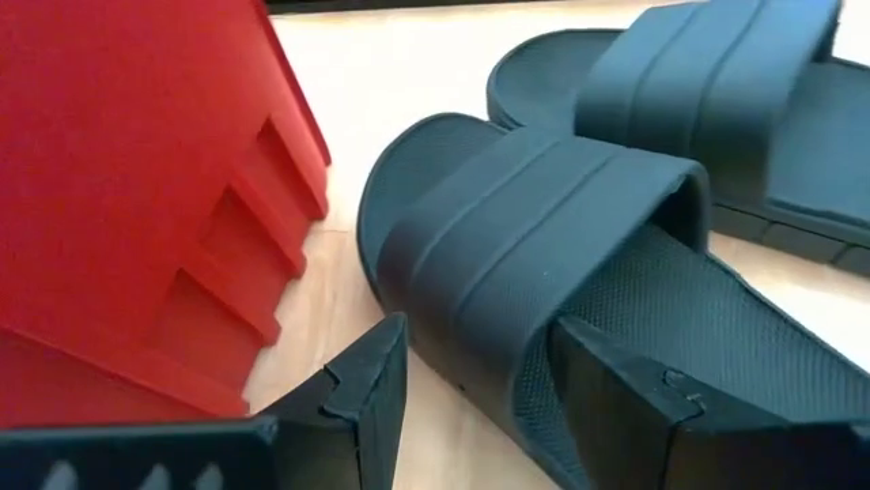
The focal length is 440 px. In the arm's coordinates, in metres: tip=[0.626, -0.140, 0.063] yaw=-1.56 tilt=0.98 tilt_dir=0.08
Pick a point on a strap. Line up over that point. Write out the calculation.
Strap: at (687, 87)
Going straight down, the gripper lands at: (479, 337)
Offset right in the picture ~ 0.077 m
Offset up in the picture ~ 0.088 m
Picture right, in the arm's axes = (cos(yaw), sin(yaw)) = (cos(-1.56), sin(-1.56)) = (0.011, -1.000)
Picture up, in the arm's axes = (-sin(yaw), cos(yaw)) = (1.000, 0.011)
Move = offset right * picture right + offset up * picture up = 0.077 * (0.011, -1.000) + 0.088 * (1.000, 0.011) = (0.089, -0.076) m
New position = tip + move = (0.626, -0.140) + (0.089, -0.076) = (0.715, -0.216) m
Distance to move = sqrt(0.089**2 + (-0.076)**2) = 0.117 m
Lined up before moving (within 0.02 m)? 0.117 >= 0.02, so no
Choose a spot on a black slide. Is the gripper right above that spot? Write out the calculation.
Black slide: at (717, 86)
Going straight down, the gripper lands at: (479, 337)
Offset right in the picture ~ 0.085 m
Offset up in the picture ~ 0.084 m
Picture right, in the arm's axes = (cos(yaw), sin(yaw)) = (cos(-1.56), sin(-1.56)) = (0.011, -1.000)
Picture up, in the arm's axes = (-sin(yaw), cos(yaw)) = (1.000, 0.011)
Move = offset right * picture right + offset up * picture up = 0.085 * (0.011, -1.000) + 0.084 * (1.000, 0.011) = (0.085, -0.084) m
New position = tip + move = (0.626, -0.140) + (0.085, -0.084) = (0.711, -0.224) m
Distance to move = sqrt(0.085**2 + (-0.084)**2) = 0.120 m
Lined up (within 0.02 m)? 0.120 >= 0.02, so no
